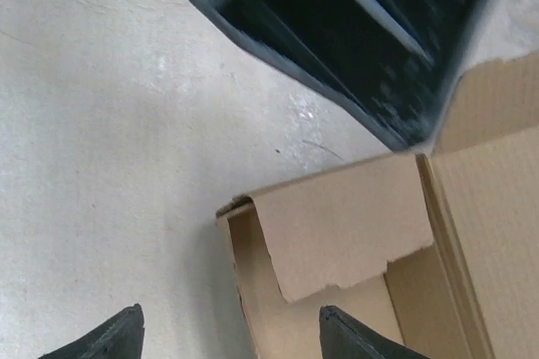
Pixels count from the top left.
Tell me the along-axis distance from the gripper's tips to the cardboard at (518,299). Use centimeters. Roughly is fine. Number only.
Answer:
3
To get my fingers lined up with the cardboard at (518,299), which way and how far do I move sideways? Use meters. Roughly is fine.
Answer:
right 0.14
